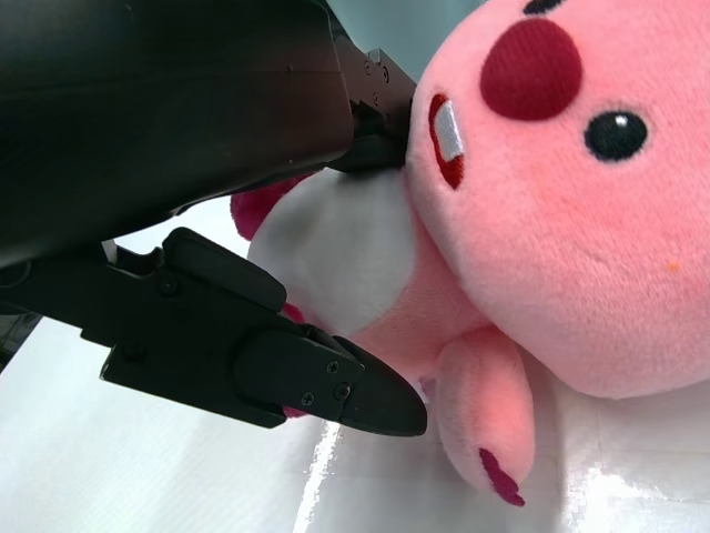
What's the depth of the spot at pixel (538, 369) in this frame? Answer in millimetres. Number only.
146
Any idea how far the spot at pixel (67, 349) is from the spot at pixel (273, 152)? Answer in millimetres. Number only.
358
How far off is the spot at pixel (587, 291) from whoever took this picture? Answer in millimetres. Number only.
82
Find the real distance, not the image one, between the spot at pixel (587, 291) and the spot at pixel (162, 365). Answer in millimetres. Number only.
81
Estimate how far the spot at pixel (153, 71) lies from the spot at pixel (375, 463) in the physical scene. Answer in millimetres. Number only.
139
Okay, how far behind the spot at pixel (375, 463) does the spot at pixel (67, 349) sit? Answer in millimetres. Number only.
192
